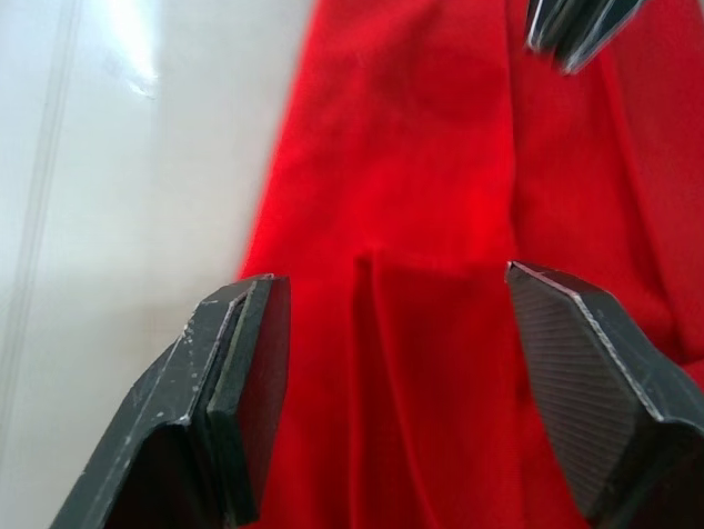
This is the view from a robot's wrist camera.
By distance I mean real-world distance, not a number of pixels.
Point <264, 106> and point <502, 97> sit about 8 cm from each other.
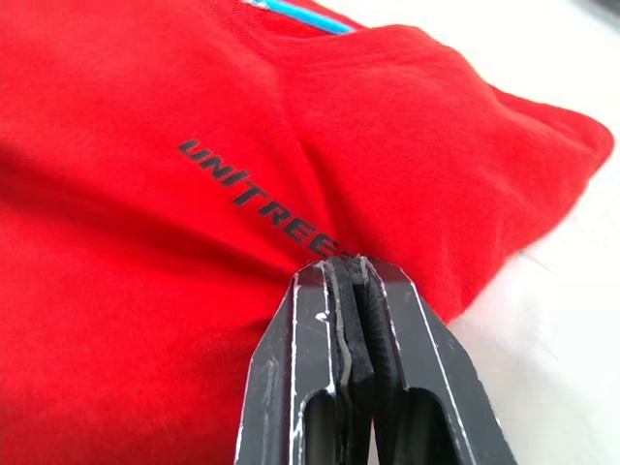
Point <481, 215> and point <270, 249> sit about 6 cm from each other.
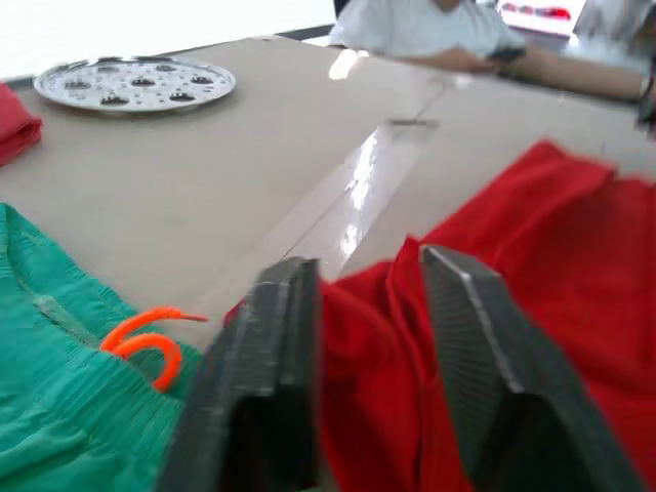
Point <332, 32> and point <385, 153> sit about 66 cm from each other.
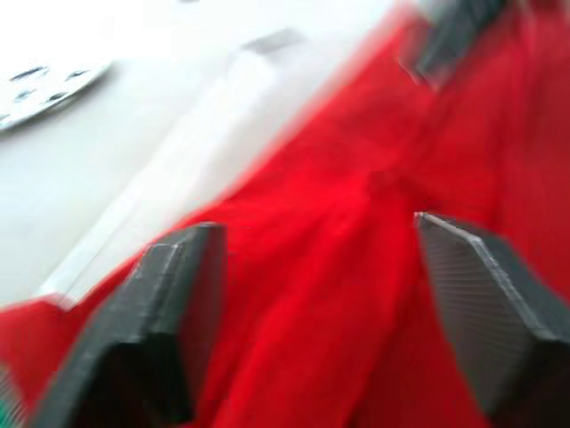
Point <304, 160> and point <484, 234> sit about 15 cm from each other.
